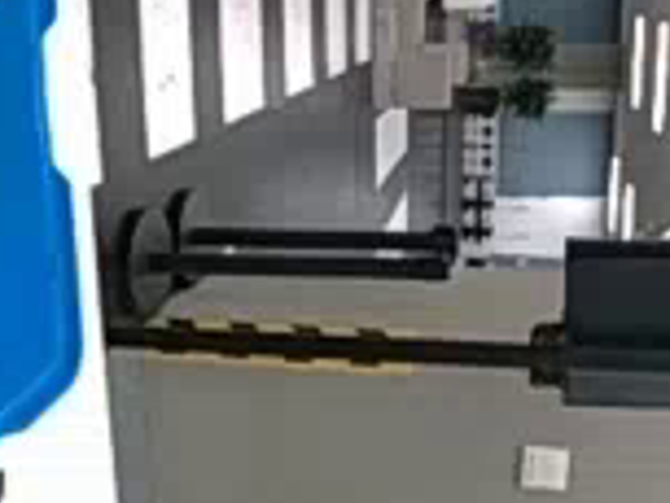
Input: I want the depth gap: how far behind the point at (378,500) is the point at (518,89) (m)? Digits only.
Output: 7.96
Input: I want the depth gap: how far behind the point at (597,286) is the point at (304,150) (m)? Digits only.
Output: 2.91
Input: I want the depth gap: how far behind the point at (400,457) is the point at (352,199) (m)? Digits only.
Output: 3.42
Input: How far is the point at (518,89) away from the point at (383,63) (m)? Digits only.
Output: 4.18
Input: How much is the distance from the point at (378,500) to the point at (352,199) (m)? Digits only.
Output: 3.53
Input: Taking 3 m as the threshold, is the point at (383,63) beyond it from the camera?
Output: yes
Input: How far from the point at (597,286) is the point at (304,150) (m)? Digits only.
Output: 3.03
